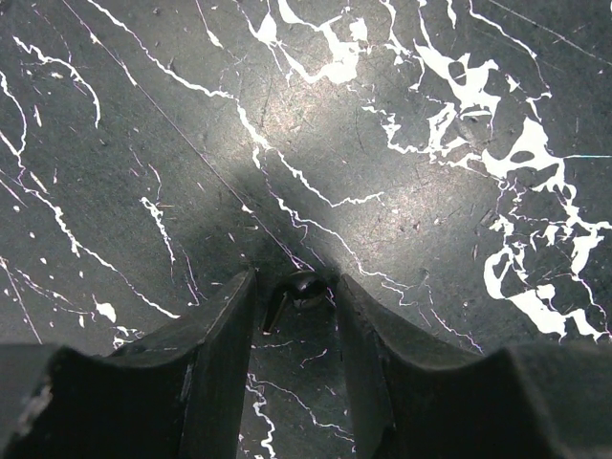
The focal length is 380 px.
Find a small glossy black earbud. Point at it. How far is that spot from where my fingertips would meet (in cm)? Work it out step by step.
Where the fingertips would meet: pixel (294, 279), depth ≈ 14.9 cm
Small glossy black earbud: pixel (302, 289), depth ≈ 15.1 cm
Ahead = object depth - fingertip depth = 15.1 - 14.9 = 0.2 cm
Right of the fingertips ≈ 0.3 cm
Down from the fingertips ≈ 0.4 cm
Distance = √(ahead² + right² + down²) = √(0.2² + 0.3² + 0.4²) = 0.5 cm
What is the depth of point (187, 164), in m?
0.142
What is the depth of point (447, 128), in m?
0.146
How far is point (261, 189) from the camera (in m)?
0.145
